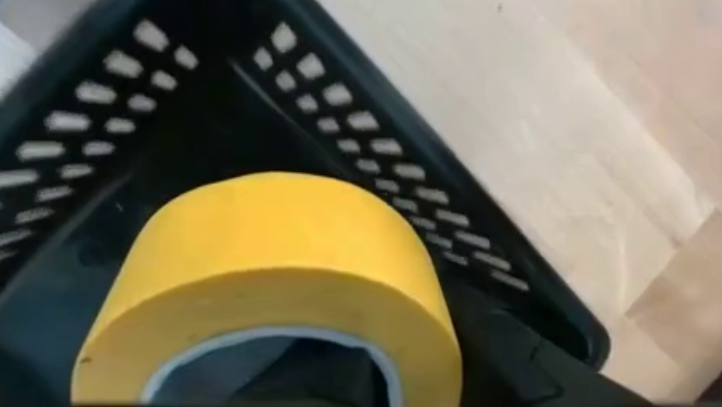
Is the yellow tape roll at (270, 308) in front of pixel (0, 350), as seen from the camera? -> Yes.
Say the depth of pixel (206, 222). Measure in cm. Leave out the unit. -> 7.4
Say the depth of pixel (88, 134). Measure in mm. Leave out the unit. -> 98
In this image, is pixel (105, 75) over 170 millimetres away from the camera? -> No.
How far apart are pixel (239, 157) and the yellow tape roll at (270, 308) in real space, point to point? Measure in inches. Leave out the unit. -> 2.9
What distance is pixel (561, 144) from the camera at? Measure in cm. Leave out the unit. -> 15.4
